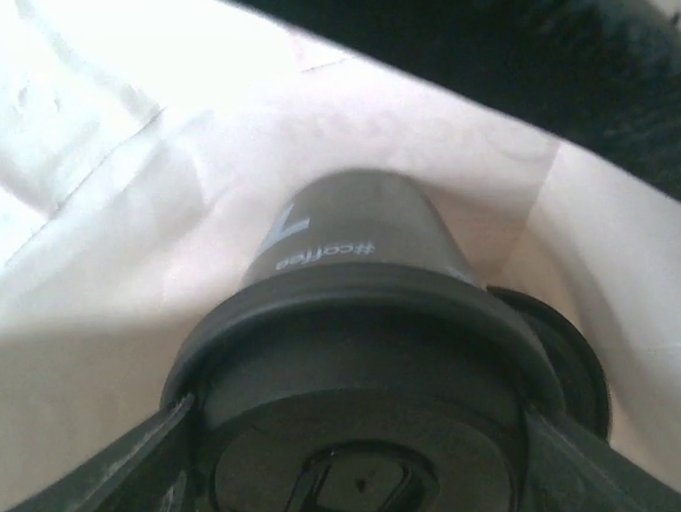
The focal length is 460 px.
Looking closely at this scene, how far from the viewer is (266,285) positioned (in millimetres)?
89

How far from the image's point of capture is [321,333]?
8.3 centimetres

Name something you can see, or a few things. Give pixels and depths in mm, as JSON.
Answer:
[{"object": "takeout coffee", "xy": [347, 445], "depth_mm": 84}]

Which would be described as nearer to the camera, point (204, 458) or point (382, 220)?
point (204, 458)

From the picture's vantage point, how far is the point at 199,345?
89 millimetres

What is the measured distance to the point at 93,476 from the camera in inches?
2.39

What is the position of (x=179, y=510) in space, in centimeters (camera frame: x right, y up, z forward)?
(-2.9, -4.5, 8.1)

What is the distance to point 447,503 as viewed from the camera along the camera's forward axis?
0.093m

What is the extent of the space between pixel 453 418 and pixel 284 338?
33 millimetres

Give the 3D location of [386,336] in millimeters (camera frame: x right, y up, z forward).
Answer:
(8, -14, 82)

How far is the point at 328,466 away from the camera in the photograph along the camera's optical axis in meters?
0.088

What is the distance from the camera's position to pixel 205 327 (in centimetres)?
9.0

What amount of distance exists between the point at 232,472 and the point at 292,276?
4.0cm

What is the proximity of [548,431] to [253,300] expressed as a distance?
55 mm

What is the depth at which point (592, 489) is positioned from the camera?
60 mm

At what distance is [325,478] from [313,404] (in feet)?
0.074

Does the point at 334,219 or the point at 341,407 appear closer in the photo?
the point at 341,407
